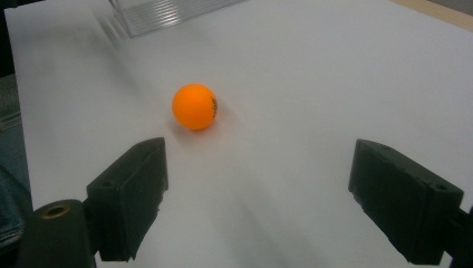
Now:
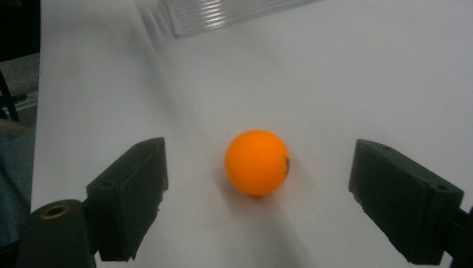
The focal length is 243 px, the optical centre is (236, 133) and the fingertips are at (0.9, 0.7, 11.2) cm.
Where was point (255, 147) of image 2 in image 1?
[190, 93]
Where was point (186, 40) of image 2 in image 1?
[141, 39]
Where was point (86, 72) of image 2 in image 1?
[59, 71]
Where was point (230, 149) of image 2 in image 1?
[175, 98]
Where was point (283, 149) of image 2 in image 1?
[211, 93]
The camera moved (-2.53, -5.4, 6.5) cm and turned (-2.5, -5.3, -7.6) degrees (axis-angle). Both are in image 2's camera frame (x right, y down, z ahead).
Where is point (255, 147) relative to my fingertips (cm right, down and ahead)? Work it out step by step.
In image 1: (190, 93)
Lens distortion: small
Corrected for the turn = (190, 93) rotated by (2.5, 5.3, 7.6) degrees = (219, 78)
Disparity in y = 78 - 147 = -69 px
Pixels from centre = 78 - 133 = -55 px
Depth = (focal length * move down - pixels from centre * move ahead) / disparity = (243 * (-5.4) - (-55) * 6.5) / (-69) = (-1312.2 - (-357.5)) / (-69) = -954.7 / (-69) = 13.8 cm
Right of the camera = (x - centre x) * depth / focal length = (255 - 236) * 13.8 / 243 = 1.1 cm
Down from the camera = (y - centre y) * depth / focal length = (147 - 133) * 13.8 / 243 = 0.8 cm
Offset = (right, down, depth) - fingertips = (1.1, 0.8, 13.8) - (0.9, 0.7, 11.2) = (0.2, 0.1, 2.6) cm
Between the fingers? no
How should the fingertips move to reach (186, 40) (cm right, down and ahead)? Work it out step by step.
In image 1: (141, 39)
Lens distortion: small
Corrected for the turn = (141, 39) rotated by (2.5, 5.3, 7.6) degrees = (178, 19)
Disparity in y = 19 - 40 = -21 px
Pixels from centre = 19 - 133 = -114 px
Depth = (focal length * move down - pixels from centre * move ahead) / disparity = (243 * (-5.4) - (-114) * 6.5) / (-21) = (-1312.2 - (-741)) / (-21) = -571.2 / (-21) = 27.2 cm
Right of the camera = (x - centre x) * depth / focal length = (186 - 236) * 27.2 / 243 = -5.6 cm
Down from the camera = (y - centre y) * depth / focal length = (40 - 133) * 27.2 / 243 = -10.4 cm
Offset = (right, down, depth) - fingertips = (-5.6, -10.4, 27.2) - (0.9, 0.7, 11.2) = (-6.5, -11.1, 16.0) cm
Between the fingers? no
